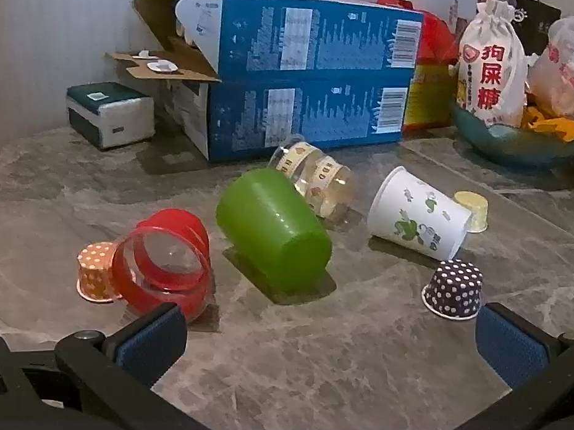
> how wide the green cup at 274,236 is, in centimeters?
6.1 cm
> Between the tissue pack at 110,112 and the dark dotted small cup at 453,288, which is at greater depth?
the tissue pack
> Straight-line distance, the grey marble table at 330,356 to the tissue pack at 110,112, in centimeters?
43.5 cm
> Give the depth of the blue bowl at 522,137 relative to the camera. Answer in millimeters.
577 mm
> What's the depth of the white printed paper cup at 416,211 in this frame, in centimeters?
38.6 cm
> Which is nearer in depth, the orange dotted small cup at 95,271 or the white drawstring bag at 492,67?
the orange dotted small cup
